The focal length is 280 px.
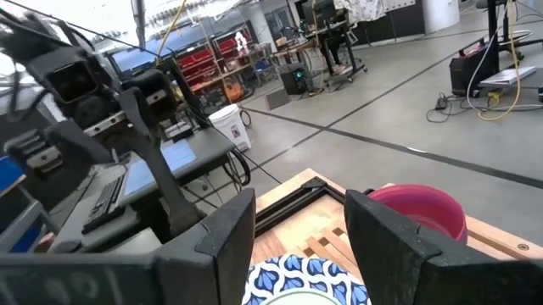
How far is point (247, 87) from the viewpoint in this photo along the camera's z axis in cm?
636.8

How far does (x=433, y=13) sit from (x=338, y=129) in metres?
3.90

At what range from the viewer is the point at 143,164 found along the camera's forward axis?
1.26m

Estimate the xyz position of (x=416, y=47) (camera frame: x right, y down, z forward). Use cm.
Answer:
(276.5, -212.2, 539.9)

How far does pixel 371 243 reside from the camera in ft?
0.27

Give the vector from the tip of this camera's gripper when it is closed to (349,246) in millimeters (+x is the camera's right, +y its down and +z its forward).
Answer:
(93, 110, 275)

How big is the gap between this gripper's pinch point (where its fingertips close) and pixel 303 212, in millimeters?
680

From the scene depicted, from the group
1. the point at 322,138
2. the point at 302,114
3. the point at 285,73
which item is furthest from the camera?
the point at 285,73

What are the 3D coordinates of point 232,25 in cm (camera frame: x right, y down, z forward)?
(-91.4, -269.6, 574.9)

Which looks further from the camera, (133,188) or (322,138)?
(322,138)

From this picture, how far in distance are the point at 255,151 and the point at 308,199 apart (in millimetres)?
3038

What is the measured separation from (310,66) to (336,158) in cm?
320.5

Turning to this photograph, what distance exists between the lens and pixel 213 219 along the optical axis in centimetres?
7.9

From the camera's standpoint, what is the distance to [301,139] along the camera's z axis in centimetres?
358.8

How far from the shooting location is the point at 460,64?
2784mm

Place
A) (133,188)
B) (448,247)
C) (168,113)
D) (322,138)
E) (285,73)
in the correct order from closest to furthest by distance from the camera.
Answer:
(448,247), (168,113), (133,188), (322,138), (285,73)

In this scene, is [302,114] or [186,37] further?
[186,37]

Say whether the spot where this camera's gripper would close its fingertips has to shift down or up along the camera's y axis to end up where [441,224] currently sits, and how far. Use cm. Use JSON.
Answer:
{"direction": "down", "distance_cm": 6.2}

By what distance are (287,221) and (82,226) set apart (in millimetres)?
832

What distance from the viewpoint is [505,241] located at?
30.9 centimetres

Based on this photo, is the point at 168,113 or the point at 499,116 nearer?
the point at 168,113

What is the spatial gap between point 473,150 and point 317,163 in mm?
1348

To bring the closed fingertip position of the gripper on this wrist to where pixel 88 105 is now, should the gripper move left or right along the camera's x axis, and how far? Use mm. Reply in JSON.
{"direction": "left", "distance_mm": 242}

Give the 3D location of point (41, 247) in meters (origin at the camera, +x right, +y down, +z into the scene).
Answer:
(-2.277, 0.909, 2.661)

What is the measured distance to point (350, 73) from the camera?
501.9 centimetres

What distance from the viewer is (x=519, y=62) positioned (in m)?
3.01

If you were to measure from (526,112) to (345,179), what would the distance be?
164.0 cm
